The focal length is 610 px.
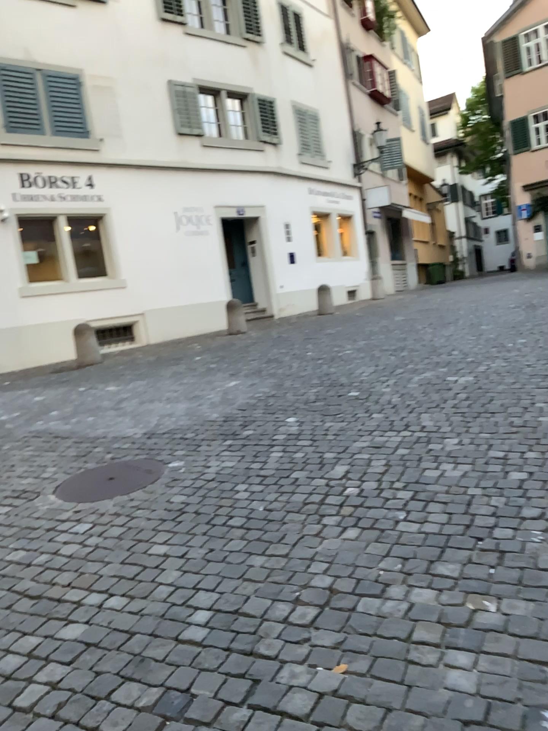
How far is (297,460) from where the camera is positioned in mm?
4016

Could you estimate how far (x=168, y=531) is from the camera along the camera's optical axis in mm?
3205

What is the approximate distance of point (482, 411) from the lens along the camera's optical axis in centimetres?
432

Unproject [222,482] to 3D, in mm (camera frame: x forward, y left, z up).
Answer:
(3811, 312, -779)

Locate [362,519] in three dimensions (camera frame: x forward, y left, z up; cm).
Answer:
(300, -44, -79)

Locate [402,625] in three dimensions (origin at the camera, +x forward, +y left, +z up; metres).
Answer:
(2.13, -0.45, -0.93)

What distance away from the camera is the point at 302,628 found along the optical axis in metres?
2.21

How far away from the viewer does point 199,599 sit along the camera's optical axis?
251 cm

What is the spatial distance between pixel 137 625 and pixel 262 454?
6.35 ft

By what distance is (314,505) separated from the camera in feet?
10.7

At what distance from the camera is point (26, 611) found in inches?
104

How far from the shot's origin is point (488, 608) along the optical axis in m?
2.15

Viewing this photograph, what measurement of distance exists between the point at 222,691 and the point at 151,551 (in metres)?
1.15

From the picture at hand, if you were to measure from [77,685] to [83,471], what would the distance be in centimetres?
243

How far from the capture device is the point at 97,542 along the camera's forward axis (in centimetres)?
319

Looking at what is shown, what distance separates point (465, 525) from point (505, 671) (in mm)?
950

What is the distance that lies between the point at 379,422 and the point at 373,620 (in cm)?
238
